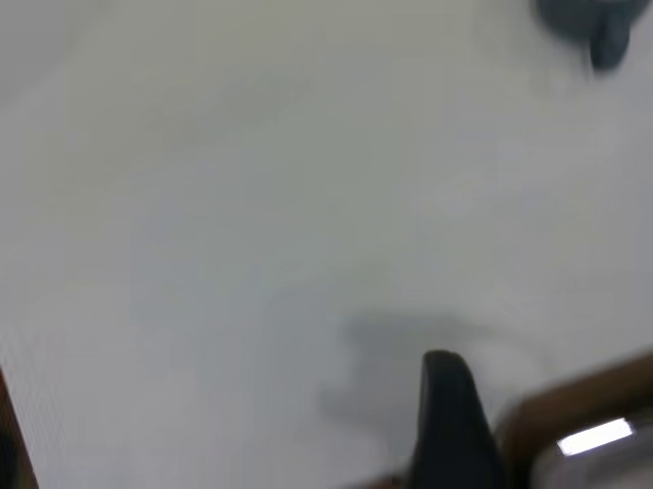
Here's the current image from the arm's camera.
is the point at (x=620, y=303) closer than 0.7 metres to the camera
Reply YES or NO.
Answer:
YES
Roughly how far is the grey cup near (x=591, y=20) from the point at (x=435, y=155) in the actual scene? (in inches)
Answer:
Estimated: 6.2 inches.
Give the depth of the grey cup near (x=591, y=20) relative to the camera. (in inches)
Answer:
It's roughly 19.0 inches from the lens.
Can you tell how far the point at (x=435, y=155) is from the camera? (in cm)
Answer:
Depth: 55.1 centimetres.
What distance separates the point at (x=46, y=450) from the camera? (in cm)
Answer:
Somewhere near 57.9 centimetres.
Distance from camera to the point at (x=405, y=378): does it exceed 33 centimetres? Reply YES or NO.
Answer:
YES
